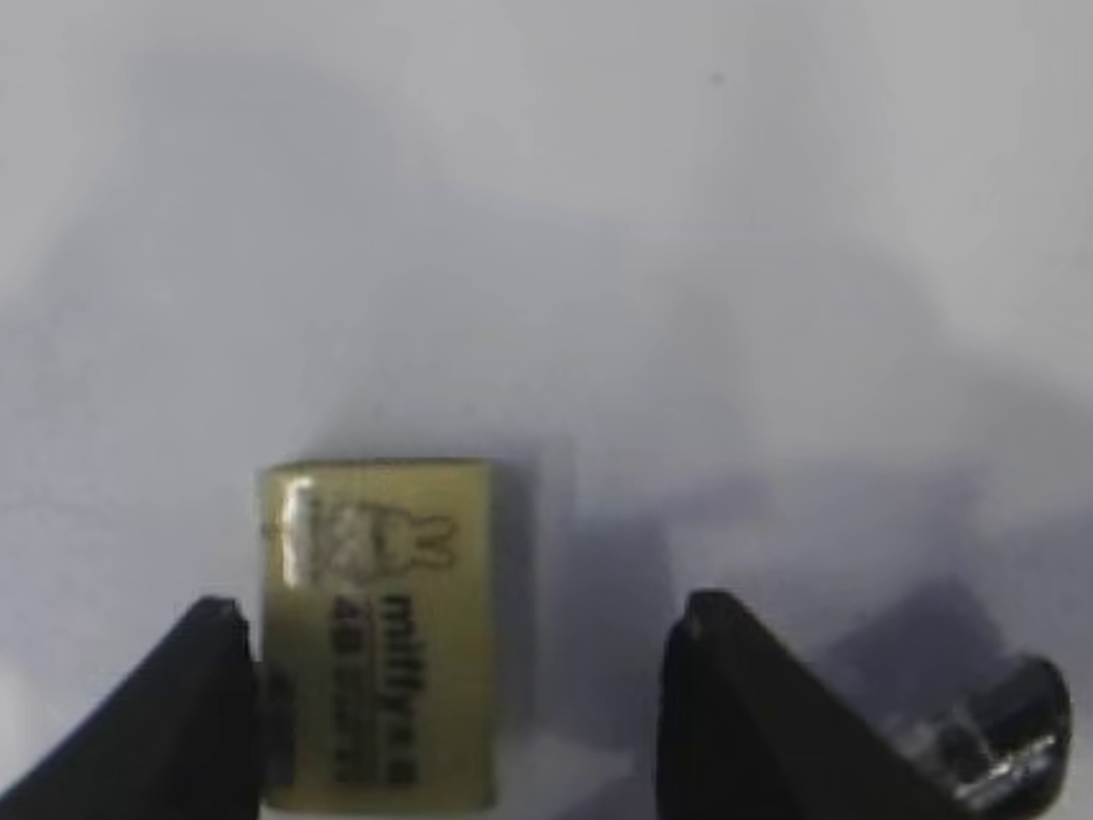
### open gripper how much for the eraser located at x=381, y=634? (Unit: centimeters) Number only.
2.1

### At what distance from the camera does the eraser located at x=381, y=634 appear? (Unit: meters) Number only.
0.114

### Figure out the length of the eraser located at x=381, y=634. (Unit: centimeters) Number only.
3.2

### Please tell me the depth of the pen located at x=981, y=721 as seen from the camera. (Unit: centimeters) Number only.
11.4

